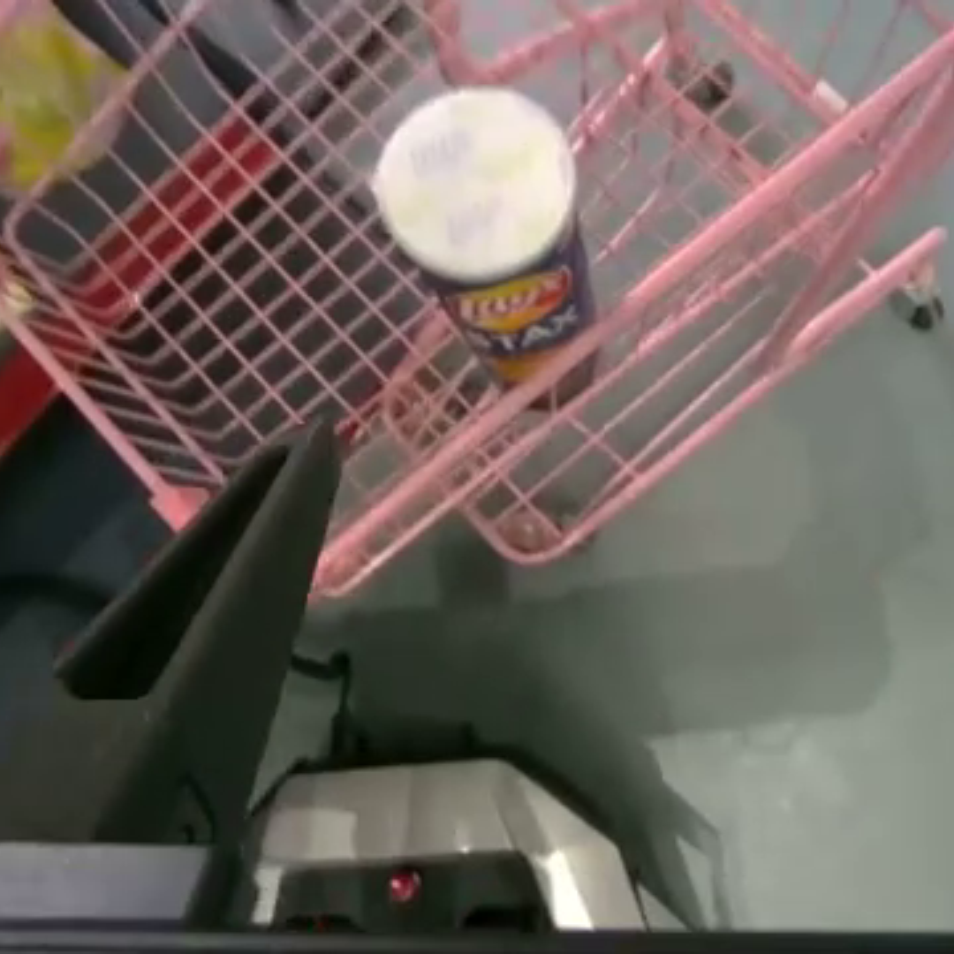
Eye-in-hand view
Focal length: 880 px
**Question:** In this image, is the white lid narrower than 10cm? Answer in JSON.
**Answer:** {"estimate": true}

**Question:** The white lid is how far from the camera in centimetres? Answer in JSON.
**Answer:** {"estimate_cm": 30.8}

